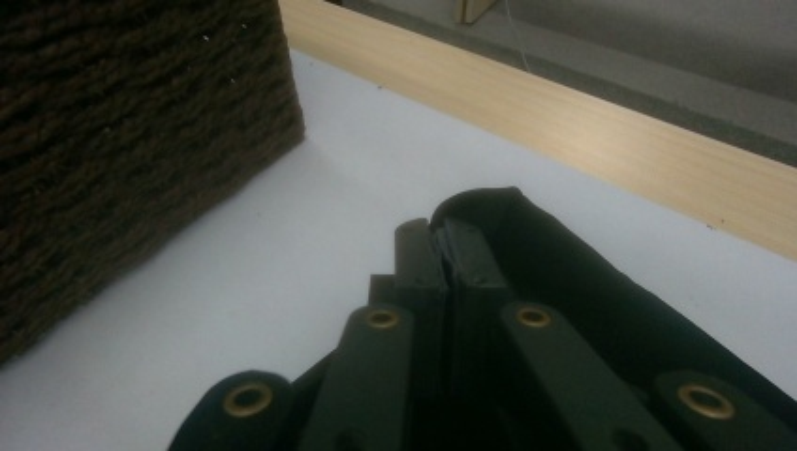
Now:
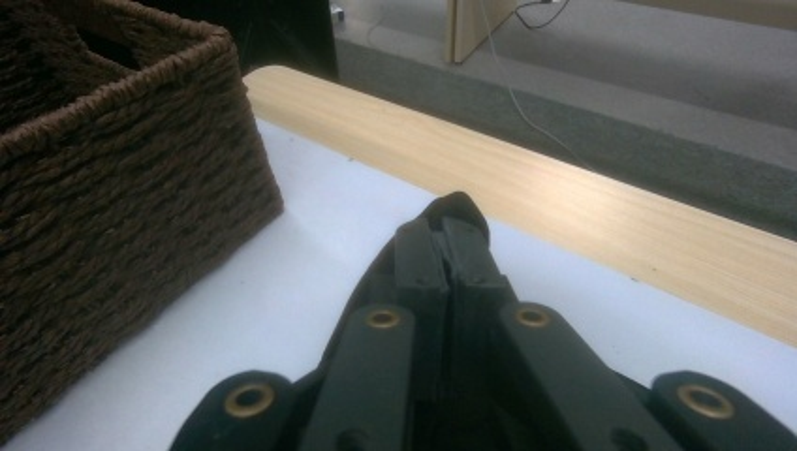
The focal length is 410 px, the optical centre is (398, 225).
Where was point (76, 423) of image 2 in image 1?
[67, 362]
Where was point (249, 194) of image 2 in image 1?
[268, 112]
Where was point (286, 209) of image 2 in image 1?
[308, 137]
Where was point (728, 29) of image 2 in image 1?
out of view
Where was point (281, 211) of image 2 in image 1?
[302, 138]
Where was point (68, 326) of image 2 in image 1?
[55, 246]
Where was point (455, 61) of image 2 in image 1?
[466, 21]
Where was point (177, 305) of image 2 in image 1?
[184, 236]
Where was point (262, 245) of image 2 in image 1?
[281, 174]
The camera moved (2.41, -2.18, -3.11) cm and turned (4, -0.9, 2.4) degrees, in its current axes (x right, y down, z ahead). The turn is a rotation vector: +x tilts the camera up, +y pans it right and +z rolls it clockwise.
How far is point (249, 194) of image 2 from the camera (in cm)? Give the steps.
Same point in image 1: (268, 112)
Lens distortion: small
Corrected for the turn = (268, 112) rotated by (-4, 0.9, -2.4) degrees = (273, 148)
Disparity in y = 148 − 194 = -46 px
Pixels from centre = 148 − 225 = -77 px
Depth = (focal length × move down − pixels from centre × move ahead) ÷ disparity = (410 × (-2.18) − (-77) × (-3.11)) ÷ (-46) = (-893.8 − 239.47) ÷ (-46) = -1133.27 ÷ (-46) = 24.6 cm
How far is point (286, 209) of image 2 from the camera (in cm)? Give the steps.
Same point in image 1: (308, 137)
Lens distortion: small
Corrected for the turn = (308, 137) rotated by (-4, 0.9, -2.4) degrees = (313, 170)
Disparity in y = 170 − 209 = -39 px
Pixels from centre = 170 − 225 = -55 px
Depth = (focal length × move down − pixels from centre × move ahead) ÷ disparity = (410 × (-2.18) − (-55) × (-3.11)) ÷ (-39) = (-893.8 − 171.05) ÷ (-39) = -1064.85 ÷ (-39) = 27.3 cm
